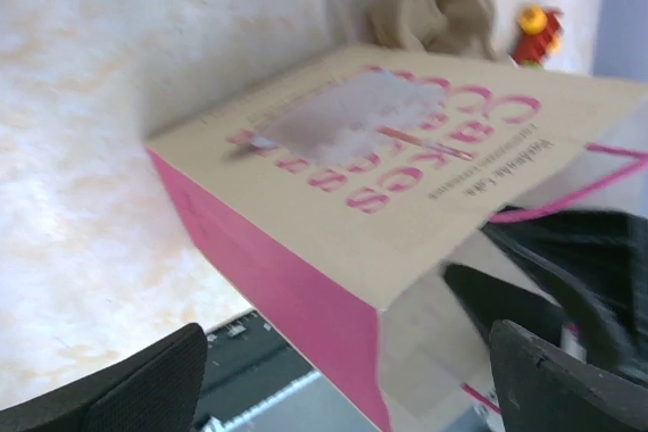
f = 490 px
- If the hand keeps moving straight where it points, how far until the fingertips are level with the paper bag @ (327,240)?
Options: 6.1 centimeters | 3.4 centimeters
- 6.1 centimeters
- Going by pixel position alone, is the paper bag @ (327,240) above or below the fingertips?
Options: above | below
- above
